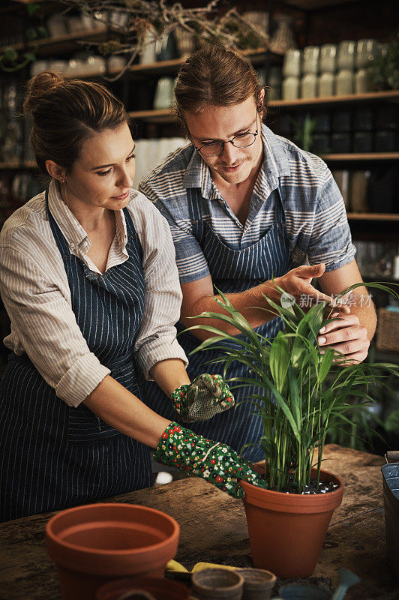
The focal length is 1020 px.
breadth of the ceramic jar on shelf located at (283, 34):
0.09 m
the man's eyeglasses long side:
0.13 m
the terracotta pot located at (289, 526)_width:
0.19 m
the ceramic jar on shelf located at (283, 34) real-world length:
0.18 m
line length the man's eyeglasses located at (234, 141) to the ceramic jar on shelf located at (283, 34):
2.69 m
